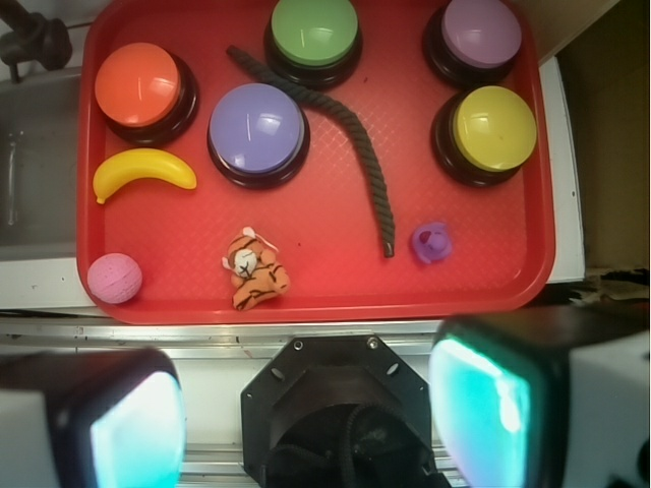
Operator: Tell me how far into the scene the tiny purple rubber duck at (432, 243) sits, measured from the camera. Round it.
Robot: Roughly 28 centimetres.
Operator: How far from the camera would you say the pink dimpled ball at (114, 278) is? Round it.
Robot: Roughly 27 centimetres.
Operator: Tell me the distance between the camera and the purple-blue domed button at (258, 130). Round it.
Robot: Roughly 26 centimetres.
